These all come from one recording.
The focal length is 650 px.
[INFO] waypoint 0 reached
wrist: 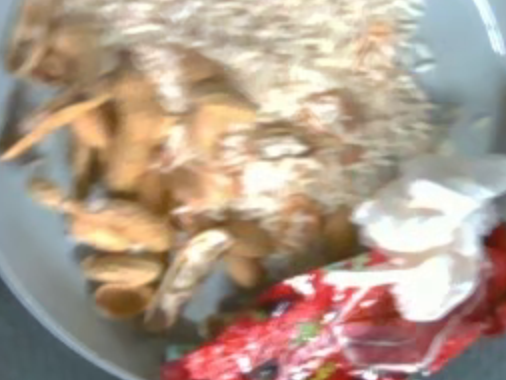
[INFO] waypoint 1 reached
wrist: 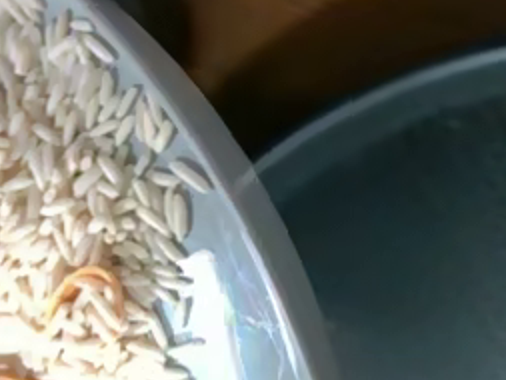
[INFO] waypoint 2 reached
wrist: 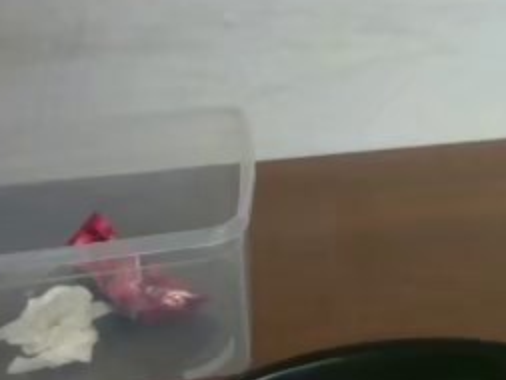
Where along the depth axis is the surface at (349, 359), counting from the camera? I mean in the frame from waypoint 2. Approximately 326 millimeters.
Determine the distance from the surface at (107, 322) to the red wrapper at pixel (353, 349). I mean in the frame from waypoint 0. Around 85 millimeters.
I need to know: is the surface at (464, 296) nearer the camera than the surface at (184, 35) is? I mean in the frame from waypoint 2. yes
